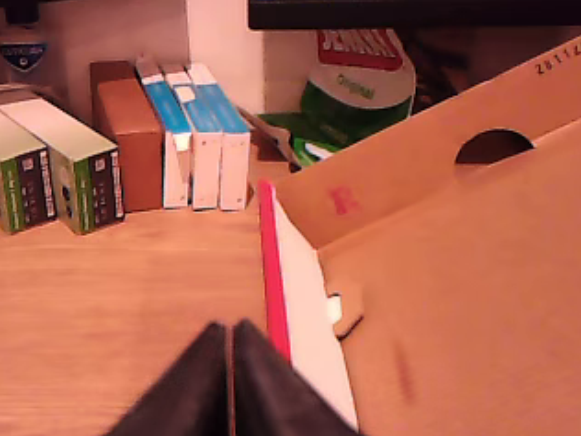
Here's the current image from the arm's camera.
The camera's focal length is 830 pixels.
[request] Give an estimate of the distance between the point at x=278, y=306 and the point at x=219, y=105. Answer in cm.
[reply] 24 cm
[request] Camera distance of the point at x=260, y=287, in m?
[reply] 0.44 m
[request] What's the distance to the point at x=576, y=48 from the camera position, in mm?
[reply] 432 mm
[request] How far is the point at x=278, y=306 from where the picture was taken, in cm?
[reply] 33 cm
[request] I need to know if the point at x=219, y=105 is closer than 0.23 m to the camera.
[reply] no
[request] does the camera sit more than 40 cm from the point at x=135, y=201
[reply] yes
